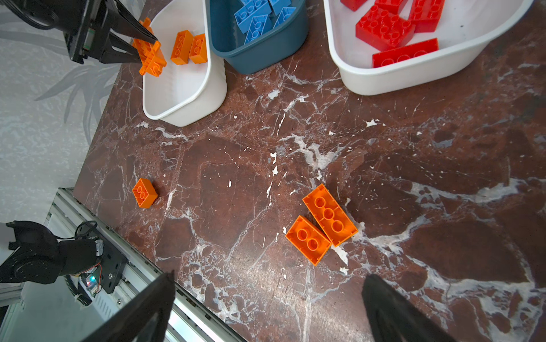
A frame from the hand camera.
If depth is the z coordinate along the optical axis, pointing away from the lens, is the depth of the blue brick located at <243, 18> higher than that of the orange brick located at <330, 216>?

yes

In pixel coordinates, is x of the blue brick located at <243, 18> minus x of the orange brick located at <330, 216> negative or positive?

negative

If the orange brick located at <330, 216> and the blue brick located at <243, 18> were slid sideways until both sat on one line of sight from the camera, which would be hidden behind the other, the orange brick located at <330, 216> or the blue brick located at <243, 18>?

the blue brick

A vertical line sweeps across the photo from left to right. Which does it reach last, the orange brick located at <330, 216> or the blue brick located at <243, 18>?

the orange brick

